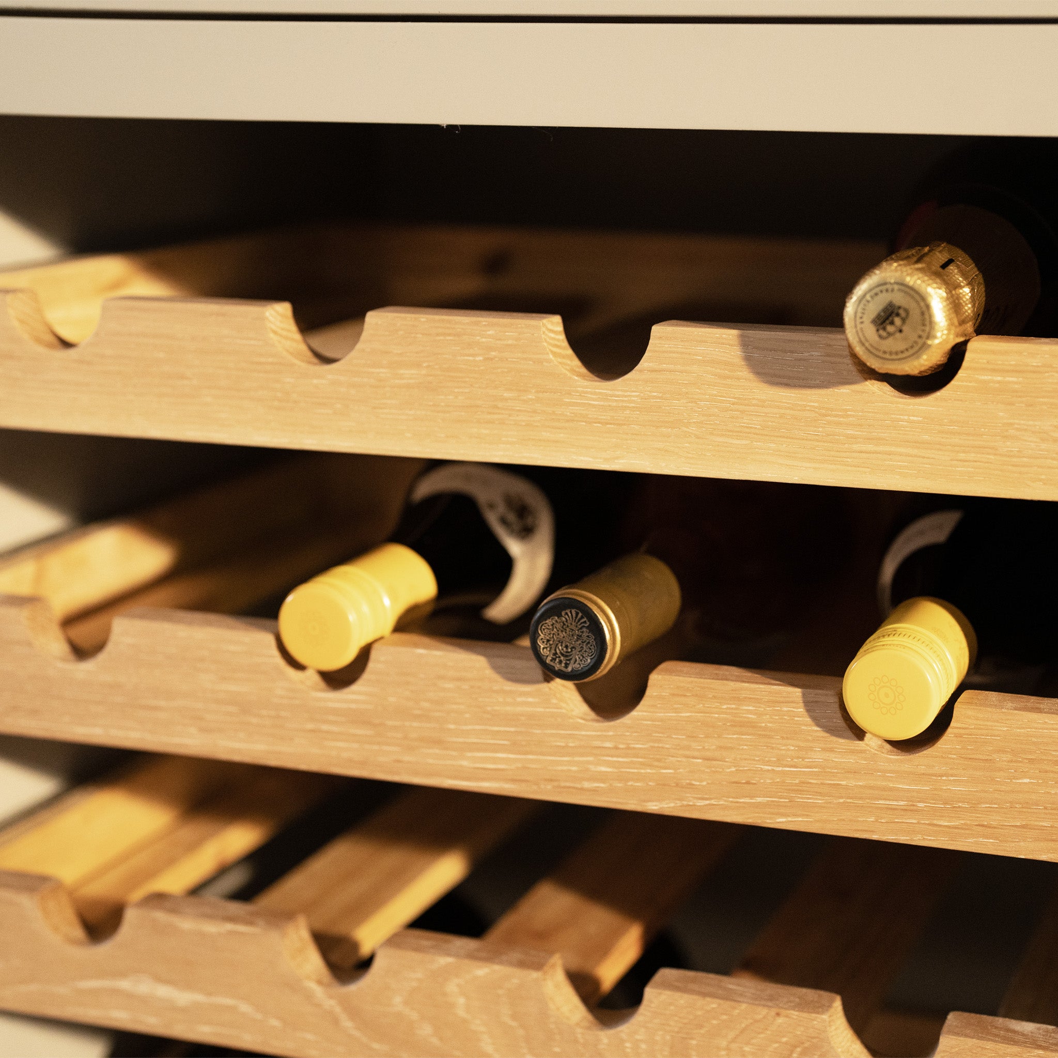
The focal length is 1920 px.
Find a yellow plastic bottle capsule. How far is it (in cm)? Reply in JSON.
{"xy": [354, 605], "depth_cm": 50.0}
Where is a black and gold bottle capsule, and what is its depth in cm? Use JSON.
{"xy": [604, 617], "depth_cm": 48.4}
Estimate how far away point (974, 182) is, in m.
0.557
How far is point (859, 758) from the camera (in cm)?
47.5
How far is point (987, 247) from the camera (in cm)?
53.2
